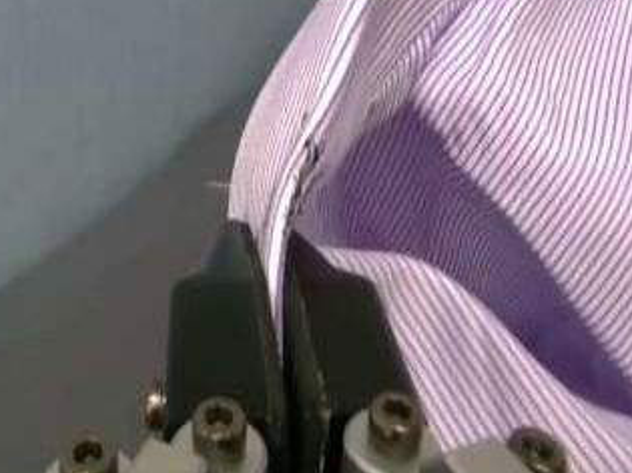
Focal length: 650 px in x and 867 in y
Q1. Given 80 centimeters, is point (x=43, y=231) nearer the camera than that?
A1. yes

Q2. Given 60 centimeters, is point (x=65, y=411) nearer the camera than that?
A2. yes

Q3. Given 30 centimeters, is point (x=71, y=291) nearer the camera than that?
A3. no

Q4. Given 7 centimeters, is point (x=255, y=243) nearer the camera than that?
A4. no

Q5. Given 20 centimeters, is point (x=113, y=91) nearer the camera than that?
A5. no

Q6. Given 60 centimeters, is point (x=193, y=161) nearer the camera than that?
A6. yes

